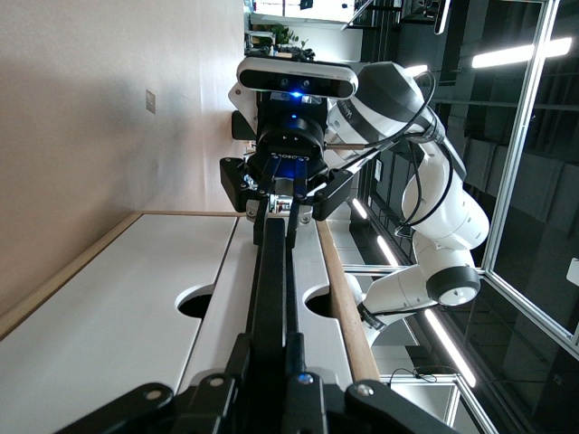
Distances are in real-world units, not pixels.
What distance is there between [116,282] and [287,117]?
0.648 ft

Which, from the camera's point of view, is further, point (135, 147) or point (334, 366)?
point (135, 147)

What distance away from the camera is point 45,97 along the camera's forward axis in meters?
0.23

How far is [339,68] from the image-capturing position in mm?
289

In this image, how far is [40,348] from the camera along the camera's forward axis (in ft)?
0.61

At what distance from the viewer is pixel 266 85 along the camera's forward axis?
297 mm

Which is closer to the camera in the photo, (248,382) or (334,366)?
(248,382)

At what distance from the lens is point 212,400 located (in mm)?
107

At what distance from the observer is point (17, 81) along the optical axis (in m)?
0.21

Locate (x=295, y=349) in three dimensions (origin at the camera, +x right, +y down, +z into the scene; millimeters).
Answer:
(1, 53, 143)

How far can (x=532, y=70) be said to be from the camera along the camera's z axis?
1365 mm

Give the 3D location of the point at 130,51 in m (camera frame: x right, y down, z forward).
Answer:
(-0.166, -0.174, 0.358)

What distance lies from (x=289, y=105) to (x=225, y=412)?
0.890ft

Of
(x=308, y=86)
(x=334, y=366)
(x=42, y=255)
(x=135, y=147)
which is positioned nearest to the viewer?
(x=334, y=366)

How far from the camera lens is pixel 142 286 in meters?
0.25

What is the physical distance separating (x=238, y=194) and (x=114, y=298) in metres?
0.14

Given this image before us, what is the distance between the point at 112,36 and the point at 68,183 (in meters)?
0.15

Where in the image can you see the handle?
(273,289)
